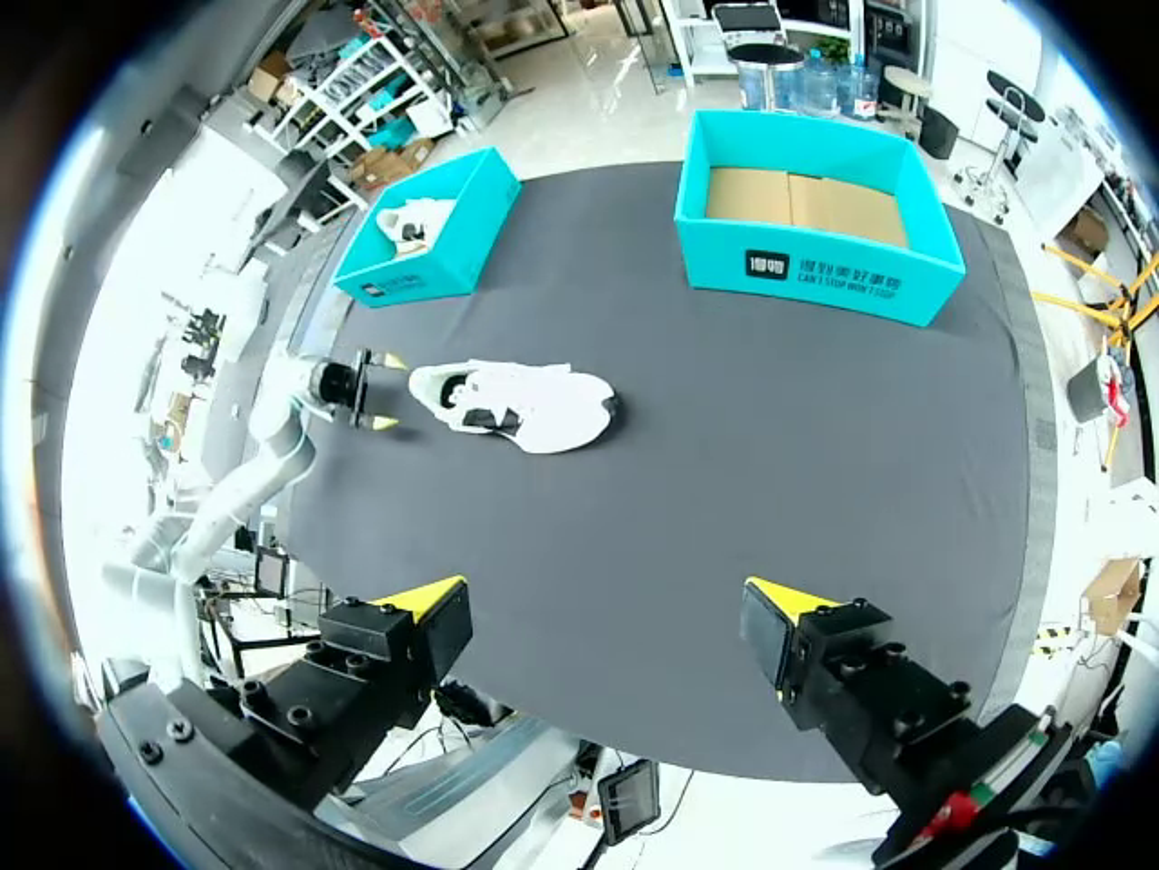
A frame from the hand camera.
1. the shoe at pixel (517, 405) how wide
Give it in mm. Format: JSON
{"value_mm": 101}
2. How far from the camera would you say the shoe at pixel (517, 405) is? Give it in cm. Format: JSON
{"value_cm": 47.5}
